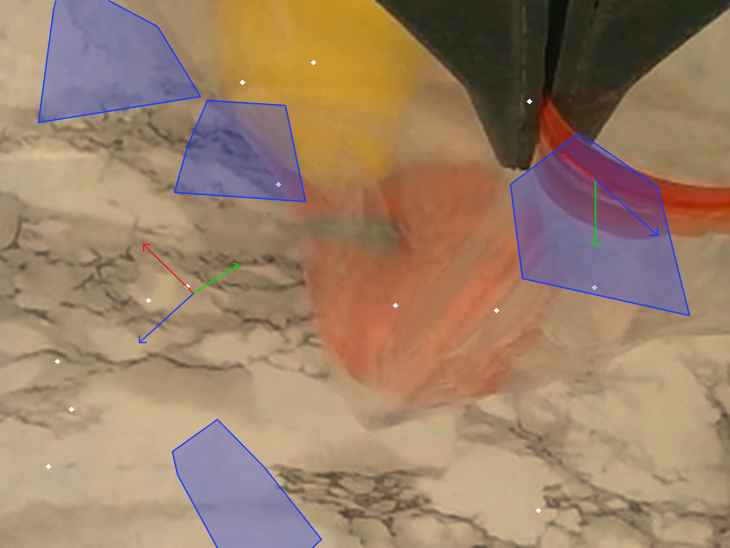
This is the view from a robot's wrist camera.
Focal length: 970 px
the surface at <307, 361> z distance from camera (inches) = 16.3
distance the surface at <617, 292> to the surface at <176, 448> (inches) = 7.8
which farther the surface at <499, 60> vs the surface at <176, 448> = surface at <176, 448>
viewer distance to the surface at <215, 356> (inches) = 16.1
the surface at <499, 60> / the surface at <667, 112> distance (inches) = 13.5
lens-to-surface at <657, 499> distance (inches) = 17.5
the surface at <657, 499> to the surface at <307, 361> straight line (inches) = 7.1
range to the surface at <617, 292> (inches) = 16.4
